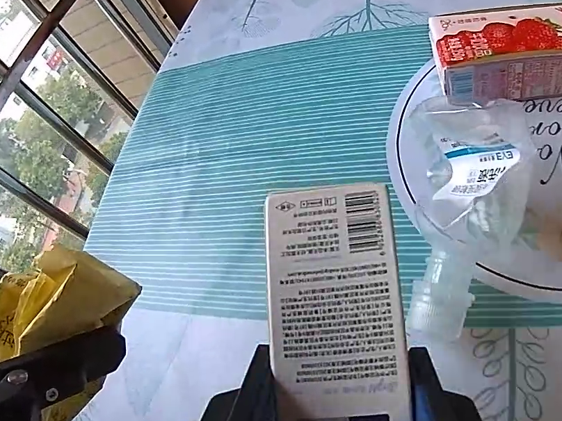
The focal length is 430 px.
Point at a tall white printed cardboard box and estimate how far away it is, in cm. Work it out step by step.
Location: (338, 321)
Opposite edges: (275, 392), (410, 381)
Span in the image = √((410 - 275)² + (392 - 381)²) = 135 px
True span ≈ 3.4 cm
Depth = focal length · true span / span in the image = 430 · 3.4 / 135 = 10.8 cm
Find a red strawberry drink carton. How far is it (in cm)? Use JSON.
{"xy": [536, 53], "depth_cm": 20.6}
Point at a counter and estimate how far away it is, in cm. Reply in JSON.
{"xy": [244, 140], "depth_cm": 28.9}
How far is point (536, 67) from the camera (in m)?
0.213
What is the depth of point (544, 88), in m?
0.228
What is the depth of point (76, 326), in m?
0.110
